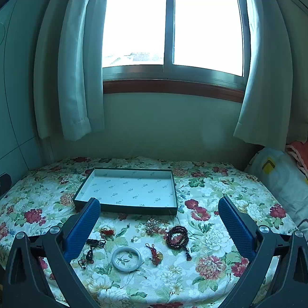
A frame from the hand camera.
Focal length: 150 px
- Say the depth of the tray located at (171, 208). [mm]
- 392 mm from the camera.
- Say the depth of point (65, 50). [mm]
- 413 mm from the camera.
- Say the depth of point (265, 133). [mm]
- 576 mm from the camera.
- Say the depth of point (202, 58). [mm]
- 716 mm from the camera.
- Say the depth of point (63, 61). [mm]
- 437 mm from the camera.
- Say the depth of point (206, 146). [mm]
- 807 mm from the camera.
